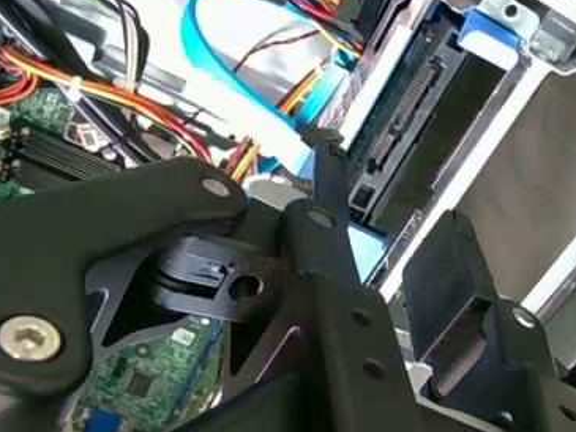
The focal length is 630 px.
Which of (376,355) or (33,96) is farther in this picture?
(33,96)

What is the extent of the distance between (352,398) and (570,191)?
0.652ft

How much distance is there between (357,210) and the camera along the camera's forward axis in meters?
0.204

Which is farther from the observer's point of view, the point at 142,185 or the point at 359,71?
the point at 359,71

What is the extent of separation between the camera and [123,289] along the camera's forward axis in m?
0.097

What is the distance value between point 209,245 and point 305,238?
0.017 meters

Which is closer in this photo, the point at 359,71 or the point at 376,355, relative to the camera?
the point at 376,355

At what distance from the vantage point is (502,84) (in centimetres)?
18.3

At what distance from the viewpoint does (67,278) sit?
7.9cm

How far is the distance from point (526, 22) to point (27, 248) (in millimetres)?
142

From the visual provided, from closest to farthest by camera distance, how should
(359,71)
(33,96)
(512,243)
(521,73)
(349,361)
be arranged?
(349,361), (521,73), (359,71), (512,243), (33,96)

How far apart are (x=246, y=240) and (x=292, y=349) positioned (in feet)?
0.087

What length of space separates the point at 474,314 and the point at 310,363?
0.054 m

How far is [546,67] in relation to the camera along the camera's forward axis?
177mm

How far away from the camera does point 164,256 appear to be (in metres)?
0.105

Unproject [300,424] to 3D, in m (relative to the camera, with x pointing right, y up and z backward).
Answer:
(0.002, -0.026, -0.077)

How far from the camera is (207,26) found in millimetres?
330

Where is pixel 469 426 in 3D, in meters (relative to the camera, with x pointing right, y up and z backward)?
(0.027, -0.031, -0.089)

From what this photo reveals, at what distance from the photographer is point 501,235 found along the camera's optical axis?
288 millimetres

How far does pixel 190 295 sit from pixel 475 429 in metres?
0.053

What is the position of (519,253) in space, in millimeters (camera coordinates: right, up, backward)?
(101, -16, -263)

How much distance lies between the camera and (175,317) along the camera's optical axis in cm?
11.4

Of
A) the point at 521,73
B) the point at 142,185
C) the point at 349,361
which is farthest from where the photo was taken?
the point at 521,73
